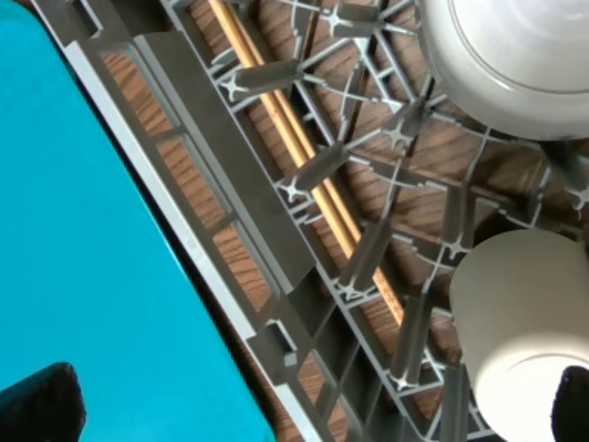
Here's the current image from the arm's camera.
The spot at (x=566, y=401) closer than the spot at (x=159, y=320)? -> Yes
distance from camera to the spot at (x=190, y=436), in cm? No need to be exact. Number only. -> 43
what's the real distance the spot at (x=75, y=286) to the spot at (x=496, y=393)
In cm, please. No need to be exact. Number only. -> 35
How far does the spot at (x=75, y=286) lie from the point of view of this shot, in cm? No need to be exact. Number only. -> 42
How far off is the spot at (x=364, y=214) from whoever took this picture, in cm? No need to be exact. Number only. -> 30
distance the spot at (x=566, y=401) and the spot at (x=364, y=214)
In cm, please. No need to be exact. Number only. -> 22
